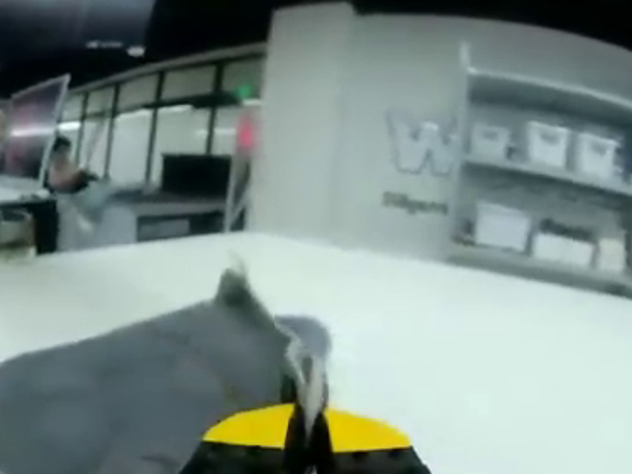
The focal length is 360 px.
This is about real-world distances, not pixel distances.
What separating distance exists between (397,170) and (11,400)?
9.371 ft

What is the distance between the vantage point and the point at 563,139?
1.747m

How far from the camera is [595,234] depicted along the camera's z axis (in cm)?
221.0

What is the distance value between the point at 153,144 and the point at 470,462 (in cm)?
500.3

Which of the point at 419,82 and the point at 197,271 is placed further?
the point at 419,82

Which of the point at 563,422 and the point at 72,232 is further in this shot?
the point at 72,232

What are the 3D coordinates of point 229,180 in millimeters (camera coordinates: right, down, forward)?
(-742, -493, 3034)

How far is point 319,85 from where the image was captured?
2.818m

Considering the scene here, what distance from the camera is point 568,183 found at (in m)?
2.287

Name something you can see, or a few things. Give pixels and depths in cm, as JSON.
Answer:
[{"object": "towel", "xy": [122, 390], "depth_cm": 24.5}, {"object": "counter", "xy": [546, 398], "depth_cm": 30.9}]

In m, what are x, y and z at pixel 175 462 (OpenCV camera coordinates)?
(-0.086, 0.142, 0.181)

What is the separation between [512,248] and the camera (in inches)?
86.29

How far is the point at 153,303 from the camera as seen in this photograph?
466mm

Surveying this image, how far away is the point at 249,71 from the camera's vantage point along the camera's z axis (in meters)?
3.826

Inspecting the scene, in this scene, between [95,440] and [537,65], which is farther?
[537,65]

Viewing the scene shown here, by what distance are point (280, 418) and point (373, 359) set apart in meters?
0.319

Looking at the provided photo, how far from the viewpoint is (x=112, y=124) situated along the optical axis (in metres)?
4.692

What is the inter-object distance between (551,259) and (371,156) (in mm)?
1612
